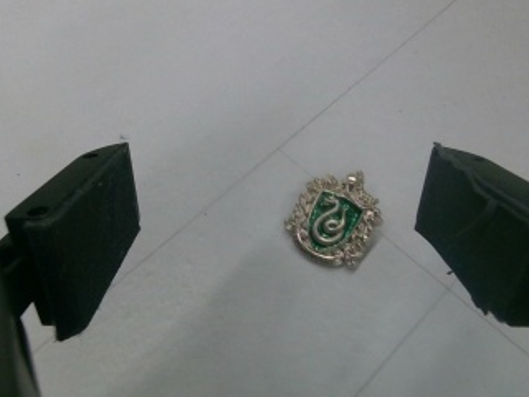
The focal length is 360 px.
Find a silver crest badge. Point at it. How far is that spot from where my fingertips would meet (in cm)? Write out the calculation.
Where the fingertips would meet: pixel (270, 183), depth ≈ 10.8 cm
Silver crest badge: pixel (333, 220), depth ≈ 14.3 cm
Ahead = object depth − fingertip depth = 14.3 − 10.8 = 3.5 cm
Right of the fingertips ≈ 2.6 cm
Down from the fingertips ≈ 1.3 cm
Distance = √(ahead² + right² + down²) = √(3.5² + 2.6² + 1.3²) = 4.5 cm
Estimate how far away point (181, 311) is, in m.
0.14
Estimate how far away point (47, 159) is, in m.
0.19
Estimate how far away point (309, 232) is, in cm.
14.6
